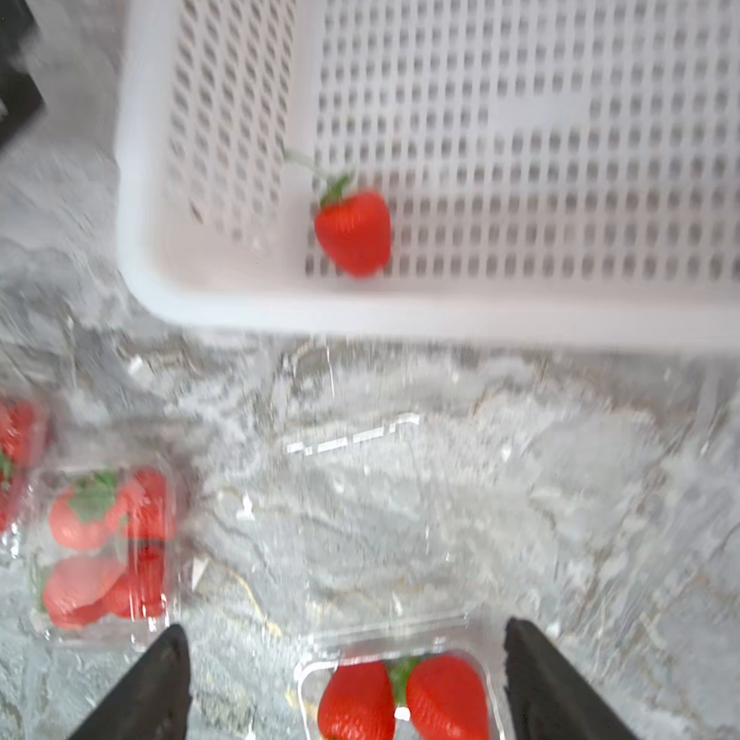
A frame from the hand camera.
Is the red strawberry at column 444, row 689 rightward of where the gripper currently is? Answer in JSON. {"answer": true}
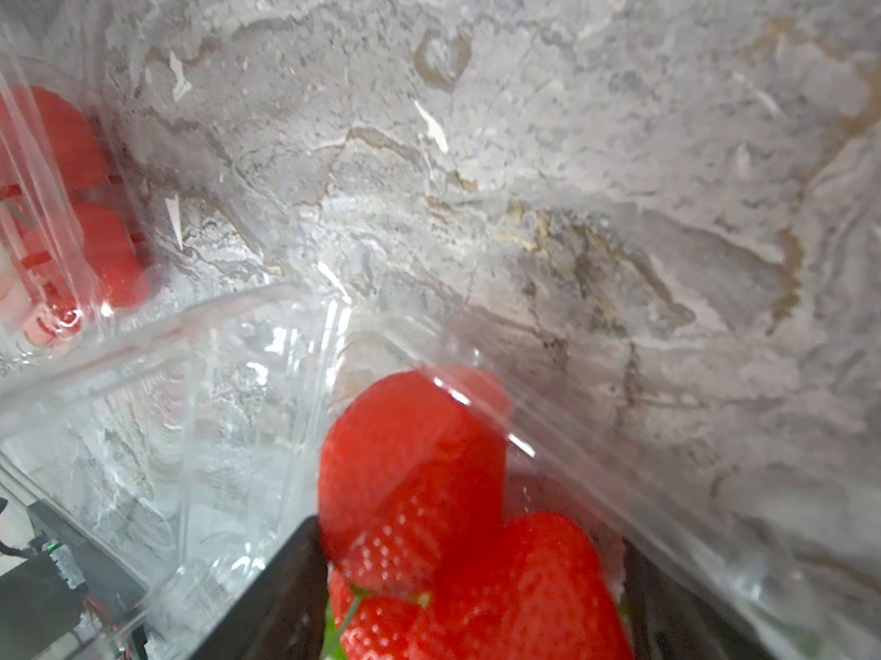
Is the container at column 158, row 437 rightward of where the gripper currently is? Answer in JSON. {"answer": false}
